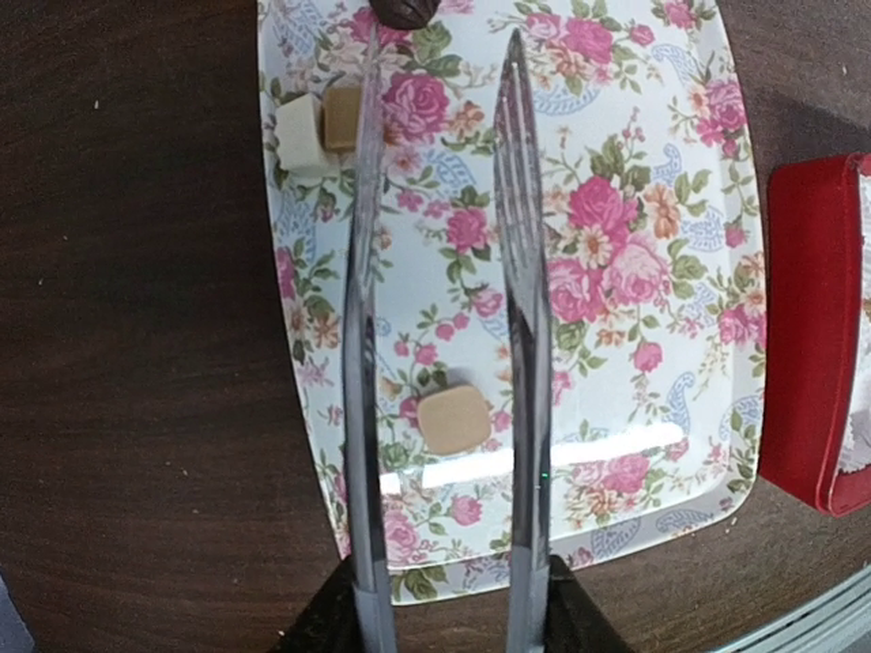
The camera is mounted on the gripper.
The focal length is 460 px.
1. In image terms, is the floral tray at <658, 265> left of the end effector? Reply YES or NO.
NO.
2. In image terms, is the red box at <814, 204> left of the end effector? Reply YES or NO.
NO.
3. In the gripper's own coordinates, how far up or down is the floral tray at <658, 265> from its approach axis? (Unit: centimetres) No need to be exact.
Go 4 cm up.
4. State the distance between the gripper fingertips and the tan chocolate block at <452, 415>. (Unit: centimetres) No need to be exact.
I'd put it at 9 cm.
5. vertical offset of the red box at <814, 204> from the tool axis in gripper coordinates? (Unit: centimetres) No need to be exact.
Move the gripper 8 cm up.
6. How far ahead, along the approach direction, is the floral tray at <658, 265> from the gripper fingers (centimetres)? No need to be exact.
12 cm forward.
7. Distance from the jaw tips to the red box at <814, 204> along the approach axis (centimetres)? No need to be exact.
Estimated 12 cm.
